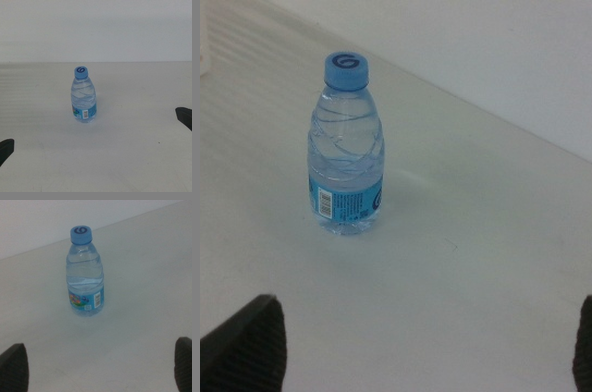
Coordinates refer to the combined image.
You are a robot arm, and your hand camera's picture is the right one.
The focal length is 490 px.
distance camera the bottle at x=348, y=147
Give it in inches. approximately 15.0 inches
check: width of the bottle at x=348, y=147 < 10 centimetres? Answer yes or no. yes
